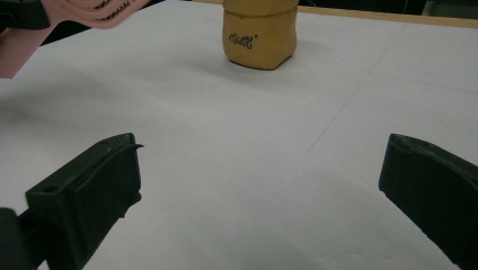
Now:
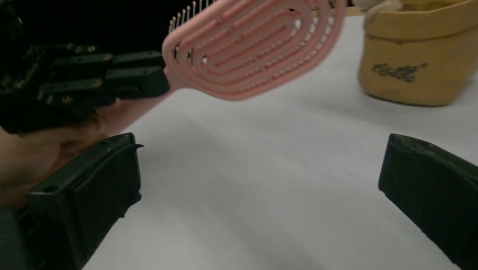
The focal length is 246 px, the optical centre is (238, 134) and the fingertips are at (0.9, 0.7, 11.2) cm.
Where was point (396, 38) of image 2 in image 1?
[239, 14]
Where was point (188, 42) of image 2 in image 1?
out of view
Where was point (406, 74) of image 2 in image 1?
[247, 43]
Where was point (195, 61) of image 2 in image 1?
out of view
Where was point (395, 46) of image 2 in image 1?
[239, 20]
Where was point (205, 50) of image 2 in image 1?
out of view
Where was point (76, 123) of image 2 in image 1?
out of view
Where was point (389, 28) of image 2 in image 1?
[235, 5]
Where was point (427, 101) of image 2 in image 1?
[262, 65]
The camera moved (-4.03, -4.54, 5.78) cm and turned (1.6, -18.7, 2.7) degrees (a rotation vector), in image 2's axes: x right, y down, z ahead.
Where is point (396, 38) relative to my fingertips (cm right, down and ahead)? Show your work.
Match in image 1: (239, 14)
Lens distortion: small
Corrected for the turn = (239, 14) rotated by (-1.6, 18.7, -2.7) degrees = (316, 15)
Parallax in x = 316 - 396 = -80 px
Pixels from centre = 316 - 238 = 78 px
Depth = (focal length * move right - pixels from centre * move ahead) / parallax = (246 * (-4.03) - 78 * 5.78) / (-80) = (-991.38 - 450.84) / (-80) = -1442.22 / (-80) = 18.0 cm
Right of the camera ≈ 11.7 cm
Down from the camera ≈ -7.1 cm
Offset = (right, down, depth) - fingertips = (11.7, -7.1, 18.0) - (0.9, 0.7, 11.2) = (10.8, -7.8, 6.8) cm
Would the fingertips close on that exact spot? no
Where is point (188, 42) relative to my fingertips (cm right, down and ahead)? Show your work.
Match in image 1: out of view, so can't triangulate
Depth ≈ 14.9 cm
Right of the camera = (x - centre x) * depth / focal length = (188 - 238) * 14.9 / 246 = -3.0 cm
Down from the camera = (y - centre y) * depth / focal length = (42 - 134) * 14.9 / 246 = -5.6 cm
Offset = (right, down, depth) - fingertips = (-3.0, -5.6, 14.9) - (0.9, 0.7, 11.2) = (-3.9, -6.3, 3.7) cm
Would the fingertips close on that exact spot? no
